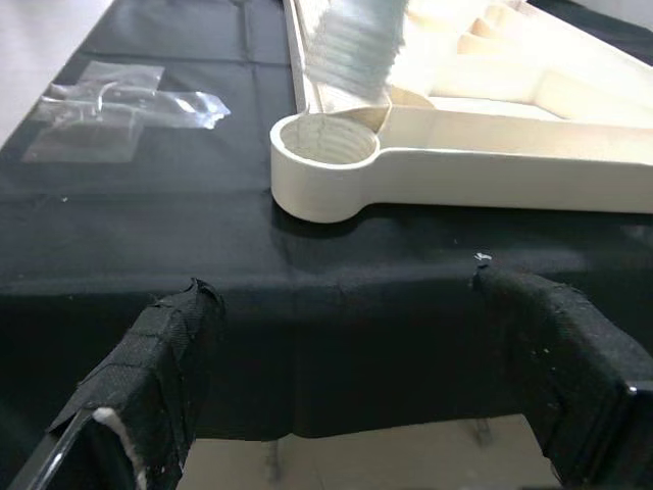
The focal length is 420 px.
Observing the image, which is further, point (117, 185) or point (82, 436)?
point (117, 185)

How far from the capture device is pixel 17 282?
0.179 m

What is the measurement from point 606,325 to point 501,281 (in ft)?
0.086

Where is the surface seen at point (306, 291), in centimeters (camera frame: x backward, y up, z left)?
(-20.2, -2.2, 1.2)

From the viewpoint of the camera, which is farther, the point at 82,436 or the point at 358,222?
the point at 358,222

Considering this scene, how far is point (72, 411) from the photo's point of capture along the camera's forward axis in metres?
0.059

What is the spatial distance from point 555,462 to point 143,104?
323mm

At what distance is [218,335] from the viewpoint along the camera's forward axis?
96 mm

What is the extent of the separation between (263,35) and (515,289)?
0.447m

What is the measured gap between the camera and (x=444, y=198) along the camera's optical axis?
0.244m

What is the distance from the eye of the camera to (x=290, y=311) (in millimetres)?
200

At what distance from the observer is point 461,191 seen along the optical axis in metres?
0.241

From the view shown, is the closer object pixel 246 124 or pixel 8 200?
pixel 8 200

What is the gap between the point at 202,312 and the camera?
3.41 inches

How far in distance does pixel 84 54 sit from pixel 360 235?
31.4 cm

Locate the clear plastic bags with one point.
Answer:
(112, 101)

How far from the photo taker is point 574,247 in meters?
0.240

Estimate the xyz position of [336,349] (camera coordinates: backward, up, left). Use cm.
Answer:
(-21.2, -5.3, -0.3)
